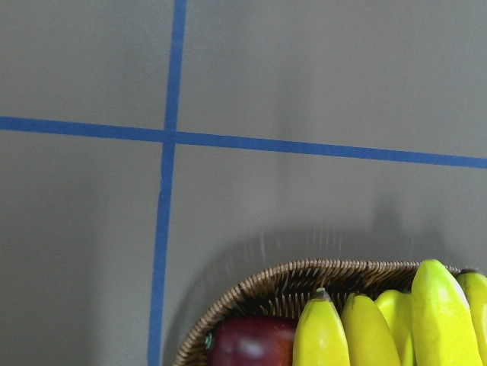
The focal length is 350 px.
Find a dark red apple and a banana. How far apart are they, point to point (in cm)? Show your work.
Dark red apple: pixel (256, 339), depth: about 24.7 cm
Banana: pixel (444, 333), depth: about 23.3 cm
Offset in the image plane: about 12.5 cm
Depth offset = 24.7 - 23.3 = 1.4 cm
Total distance = sqrt(offset in the image plane^2 + depth offset^2) = sqrt(12.5^2 + 1.4^2) = 12.6 cm
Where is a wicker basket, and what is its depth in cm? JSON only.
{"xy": [278, 291], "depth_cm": 29.4}
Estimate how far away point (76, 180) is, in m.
0.28
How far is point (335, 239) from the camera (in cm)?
32.2
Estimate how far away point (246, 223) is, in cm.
30.5
